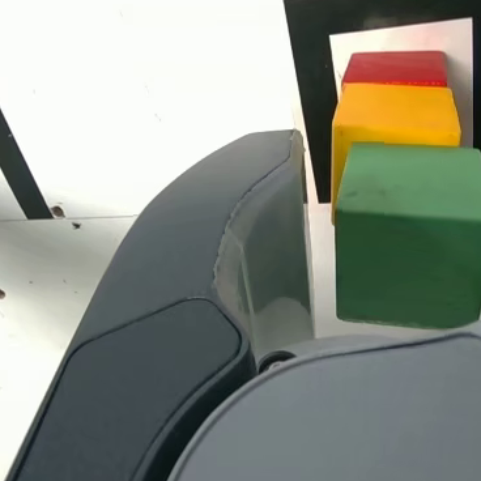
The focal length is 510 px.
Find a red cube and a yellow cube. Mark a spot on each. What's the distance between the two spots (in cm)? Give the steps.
Red cube: at (394, 68), depth ≈ 20.7 cm
Yellow cube: at (394, 115), depth ≈ 16.8 cm
Difference in the image plane ≈ 2.5 cm
Depth difference = 20.7 - 16.8 = 3.9 cm
Total distance = √(difference in the image plane² + depth difference²) = √(2.5² + 3.9²) = 4.6 cm
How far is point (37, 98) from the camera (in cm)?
27.4
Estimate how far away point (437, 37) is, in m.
0.220
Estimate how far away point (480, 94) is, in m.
0.229
